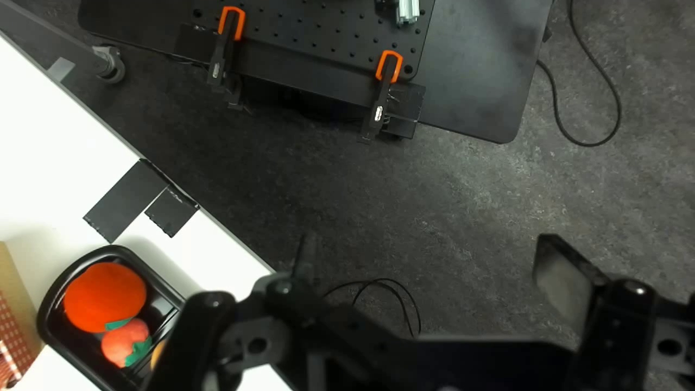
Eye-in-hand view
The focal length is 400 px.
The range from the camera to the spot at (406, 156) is 134.0 centimeters.
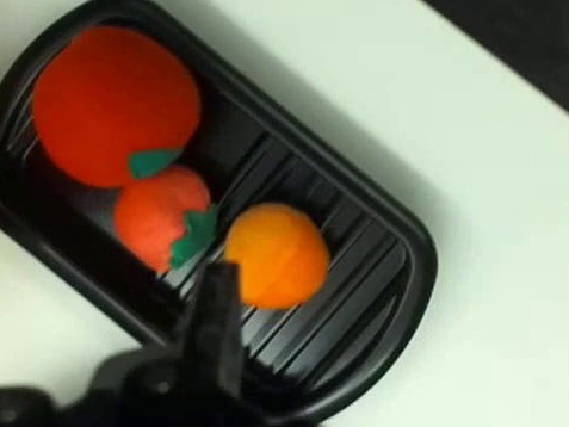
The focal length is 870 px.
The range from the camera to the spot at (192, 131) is 44.1 centimeters.
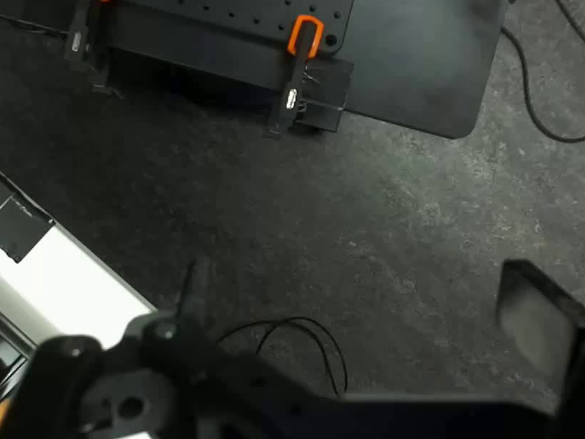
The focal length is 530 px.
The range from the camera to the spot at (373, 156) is 135.8 centimeters.
